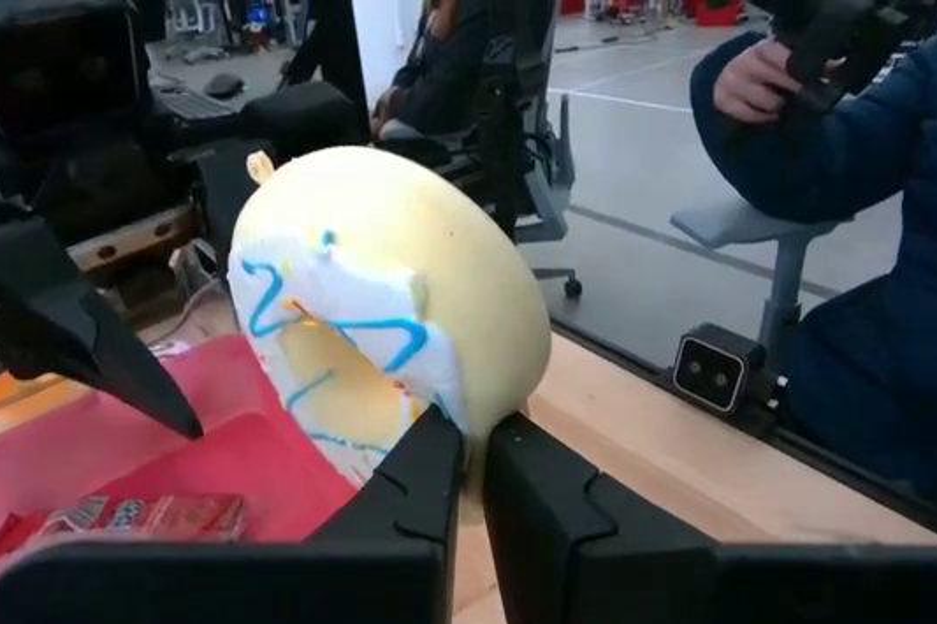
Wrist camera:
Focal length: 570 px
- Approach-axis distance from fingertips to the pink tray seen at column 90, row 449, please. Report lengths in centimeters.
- ~22.8 cm
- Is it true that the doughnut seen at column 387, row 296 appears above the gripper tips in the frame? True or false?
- True
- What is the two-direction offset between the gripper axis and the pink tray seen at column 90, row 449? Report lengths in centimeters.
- Left 22.9 cm, down 15.3 cm
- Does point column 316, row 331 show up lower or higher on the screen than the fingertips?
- Higher
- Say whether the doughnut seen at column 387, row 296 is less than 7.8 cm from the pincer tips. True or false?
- True
